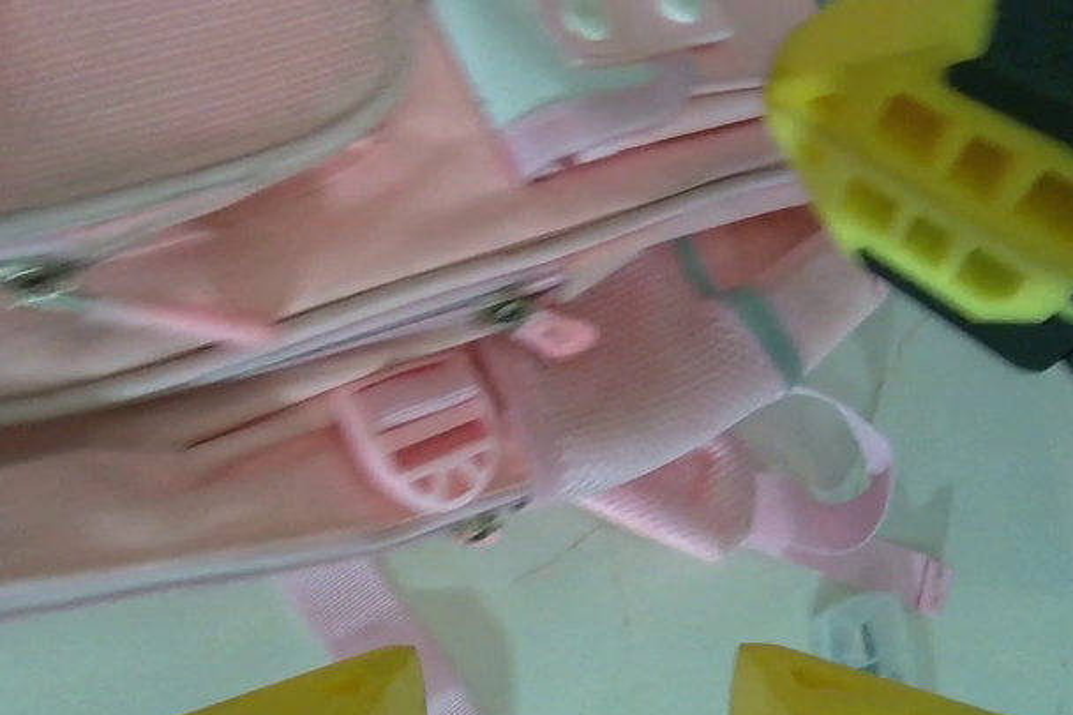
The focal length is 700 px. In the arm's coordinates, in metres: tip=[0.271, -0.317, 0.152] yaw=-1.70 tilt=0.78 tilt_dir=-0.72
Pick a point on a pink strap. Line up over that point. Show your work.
Pink strap: pixel (346, 601)
Going straight down, the gripper lands at: (370, 598)
Offset right in the picture ≈ -0.007 m
Offset up in the picture ≈ 0.000 m
Picture right, in the arm's axes = (cos(yaw), sin(yaw)) = (cos(-1.70), sin(-1.70)) = (-0.129, -0.992)
Picture up, in the arm's axes = (-sin(yaw), cos(yaw)) = (0.992, -0.129)
Move = offset right × picture right + offset up × picture up = -0.007 × (-0.129, -0.992) + 0.000 × (0.992, -0.129) = (0.001, 0.007) m
Target = tip + move = (0.271, -0.317) + (0.001, 0.007) = (0.272, -0.310) m
Distance to move = √(0.001² + 0.007²) = 0.007 m
Lined up to begin with (within 0.02 m)? 0.007 < 0.02, so yes
